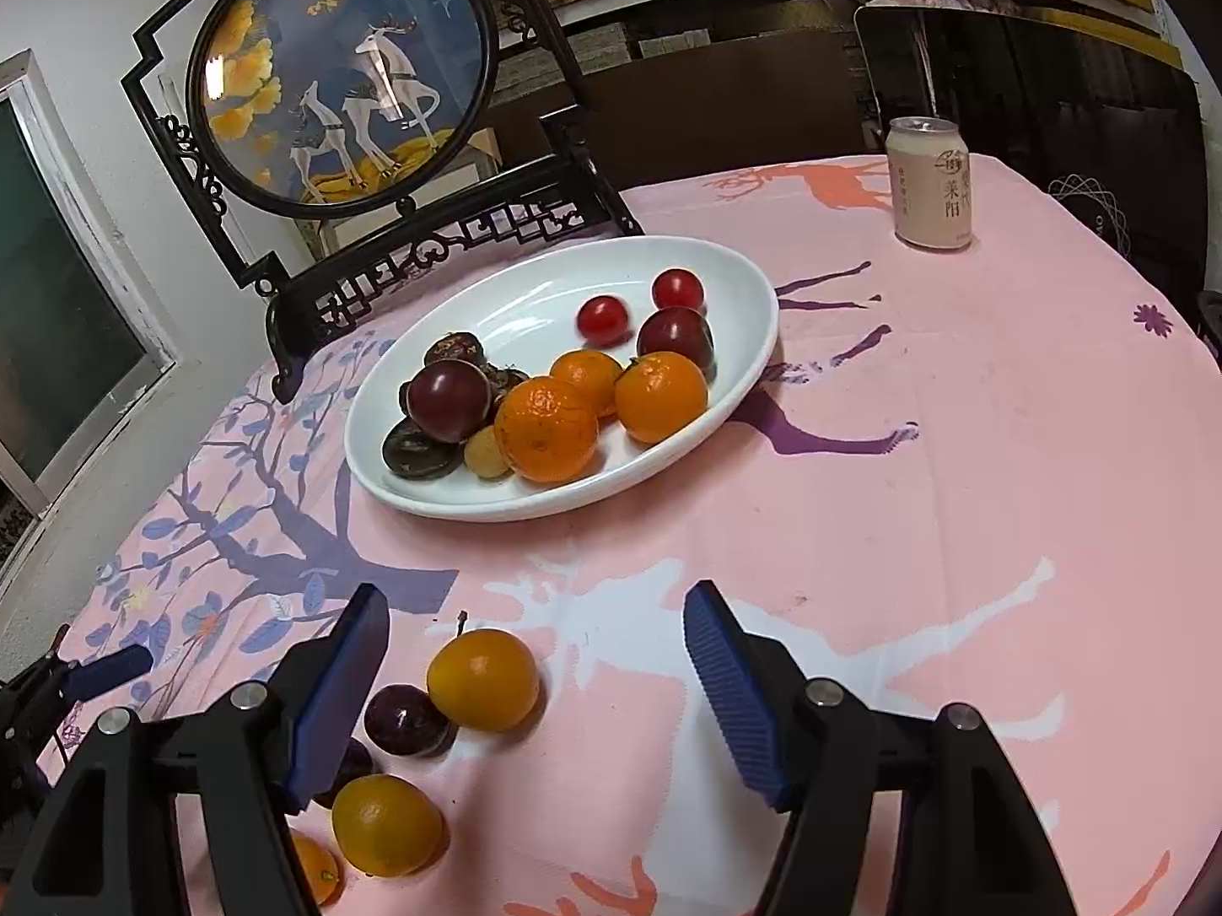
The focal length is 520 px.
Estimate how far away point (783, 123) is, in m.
0.809
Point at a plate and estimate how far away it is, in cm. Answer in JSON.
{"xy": [521, 311], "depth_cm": 37.1}
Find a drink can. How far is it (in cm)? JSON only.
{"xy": [928, 155], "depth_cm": 22.0}
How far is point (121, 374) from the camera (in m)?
1.029
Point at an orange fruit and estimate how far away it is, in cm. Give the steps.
Position in the image: (662, 391)
Edge pixels: (620, 420), (698, 367)
Size in pixels = √((698 - 620)² + (420 - 367)²) = 94 px
Real size ≈ 4.0 cm
Distance = focal length · real size / size in pixels = 520 · 4.0 / 94 = 22.1 cm
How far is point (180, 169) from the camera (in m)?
0.376
